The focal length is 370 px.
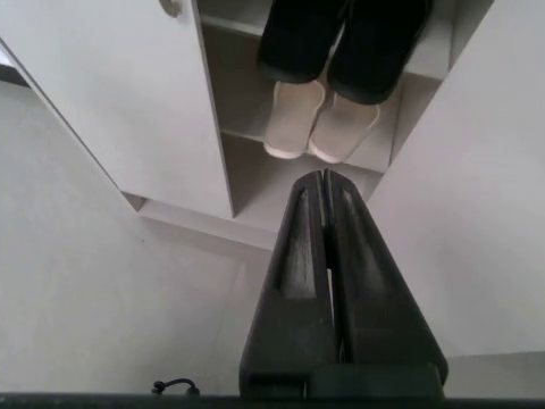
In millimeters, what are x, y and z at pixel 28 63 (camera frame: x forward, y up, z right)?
(567, 209, -358)

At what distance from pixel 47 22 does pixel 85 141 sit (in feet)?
0.94

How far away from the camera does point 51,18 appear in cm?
47.2

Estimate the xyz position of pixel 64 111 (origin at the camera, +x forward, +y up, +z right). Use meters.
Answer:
(0.665, 0.161, -0.361)

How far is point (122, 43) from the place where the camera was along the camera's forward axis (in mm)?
476

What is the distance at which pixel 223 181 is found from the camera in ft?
2.39

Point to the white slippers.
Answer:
(310,125)

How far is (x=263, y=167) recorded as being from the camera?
908mm

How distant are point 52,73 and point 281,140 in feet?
1.17

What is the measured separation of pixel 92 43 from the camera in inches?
19.34

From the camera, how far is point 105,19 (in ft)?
1.48

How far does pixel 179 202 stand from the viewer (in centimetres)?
88.9

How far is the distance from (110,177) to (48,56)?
367 mm

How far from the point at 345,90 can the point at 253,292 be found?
62.5 centimetres

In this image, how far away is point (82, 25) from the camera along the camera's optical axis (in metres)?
0.47
